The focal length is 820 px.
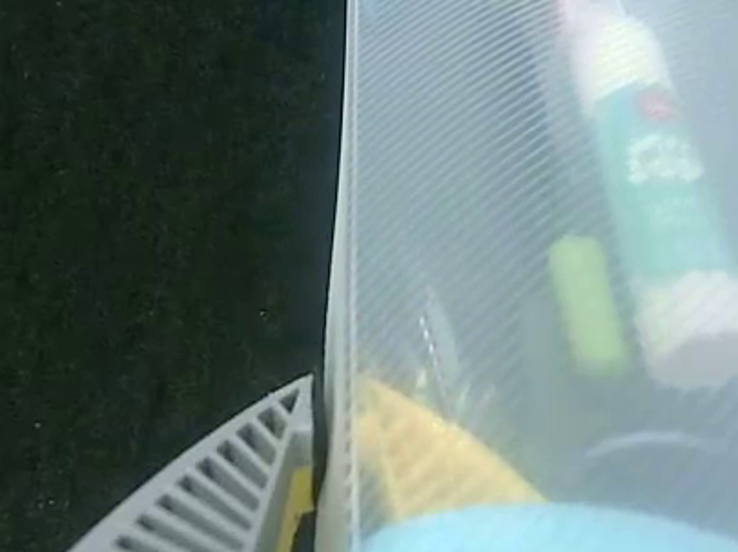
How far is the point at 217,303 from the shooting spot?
8.61 inches

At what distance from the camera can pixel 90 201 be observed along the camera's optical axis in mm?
231

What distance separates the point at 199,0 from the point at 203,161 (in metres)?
0.05

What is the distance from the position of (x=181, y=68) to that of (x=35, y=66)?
0.04 metres

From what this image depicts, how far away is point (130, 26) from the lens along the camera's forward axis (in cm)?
24.7

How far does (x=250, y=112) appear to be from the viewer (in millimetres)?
240

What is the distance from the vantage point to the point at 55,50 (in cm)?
24.5

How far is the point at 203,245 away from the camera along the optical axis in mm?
225

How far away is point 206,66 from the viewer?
24.2 cm

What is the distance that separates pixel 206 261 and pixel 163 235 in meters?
0.01

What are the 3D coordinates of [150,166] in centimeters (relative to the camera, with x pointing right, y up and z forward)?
(-6.0, 3.0, 23.3)

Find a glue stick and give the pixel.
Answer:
[656,210]

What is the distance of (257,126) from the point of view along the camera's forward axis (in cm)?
23.9

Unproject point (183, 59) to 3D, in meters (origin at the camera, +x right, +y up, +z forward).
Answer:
(-0.053, 0.062, 0.243)

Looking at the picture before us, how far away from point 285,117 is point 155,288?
62 mm
